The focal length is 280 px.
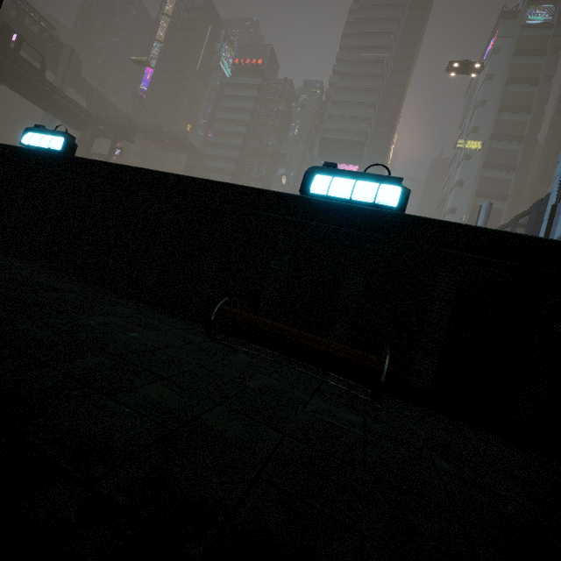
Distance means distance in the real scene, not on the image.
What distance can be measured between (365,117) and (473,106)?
3073cm

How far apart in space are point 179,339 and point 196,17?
343ft

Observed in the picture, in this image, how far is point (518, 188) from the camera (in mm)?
56094

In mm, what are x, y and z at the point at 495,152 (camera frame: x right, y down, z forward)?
(42555, -25394, 55469)

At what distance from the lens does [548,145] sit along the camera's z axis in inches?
2761

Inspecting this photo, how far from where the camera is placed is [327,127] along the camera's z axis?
5694cm

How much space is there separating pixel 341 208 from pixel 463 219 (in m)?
64.7

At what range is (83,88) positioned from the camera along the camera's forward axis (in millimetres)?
57625

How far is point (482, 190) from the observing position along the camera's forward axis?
55.3 m

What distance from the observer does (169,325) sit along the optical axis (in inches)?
126

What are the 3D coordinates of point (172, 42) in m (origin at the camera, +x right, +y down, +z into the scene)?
(-30.22, -66.44, 78.31)

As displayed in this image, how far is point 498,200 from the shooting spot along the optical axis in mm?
54125

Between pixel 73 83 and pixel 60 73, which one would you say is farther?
pixel 73 83

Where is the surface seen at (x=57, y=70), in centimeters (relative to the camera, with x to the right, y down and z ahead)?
(-4073, -3833, 5122)

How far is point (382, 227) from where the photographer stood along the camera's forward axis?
10.8ft

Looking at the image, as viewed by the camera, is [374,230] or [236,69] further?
[236,69]

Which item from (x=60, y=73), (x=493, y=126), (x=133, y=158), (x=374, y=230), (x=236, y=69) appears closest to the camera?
(x=374, y=230)

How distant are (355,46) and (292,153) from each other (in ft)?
78.4

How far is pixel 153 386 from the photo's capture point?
1.62 meters

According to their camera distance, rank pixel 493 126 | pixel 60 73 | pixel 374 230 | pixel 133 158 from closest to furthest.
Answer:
1. pixel 374 230
2. pixel 60 73
3. pixel 493 126
4. pixel 133 158

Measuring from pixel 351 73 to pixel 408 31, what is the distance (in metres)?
18.2

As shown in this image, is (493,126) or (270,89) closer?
(493,126)

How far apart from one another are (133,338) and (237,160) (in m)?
69.6
